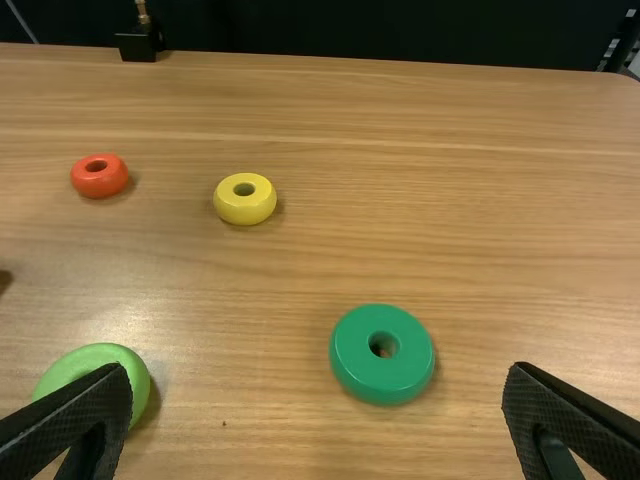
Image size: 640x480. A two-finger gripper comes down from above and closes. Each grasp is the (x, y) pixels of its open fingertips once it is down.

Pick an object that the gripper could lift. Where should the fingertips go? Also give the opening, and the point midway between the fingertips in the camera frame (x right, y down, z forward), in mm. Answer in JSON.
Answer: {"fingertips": [[201, 209], [289, 201]], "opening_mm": 69, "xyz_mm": [-54, -29, 310]}

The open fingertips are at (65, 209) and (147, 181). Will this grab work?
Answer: No

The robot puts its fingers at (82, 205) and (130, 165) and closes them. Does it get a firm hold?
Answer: Yes

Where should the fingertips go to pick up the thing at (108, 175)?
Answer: [[60, 194], [141, 170]]

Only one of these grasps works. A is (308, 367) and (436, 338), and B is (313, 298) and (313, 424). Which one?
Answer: A

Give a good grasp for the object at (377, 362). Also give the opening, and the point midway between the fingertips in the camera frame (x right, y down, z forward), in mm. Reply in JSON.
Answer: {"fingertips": [[313, 335], [448, 386]], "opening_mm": 79, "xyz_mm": [37, 67, 220]}

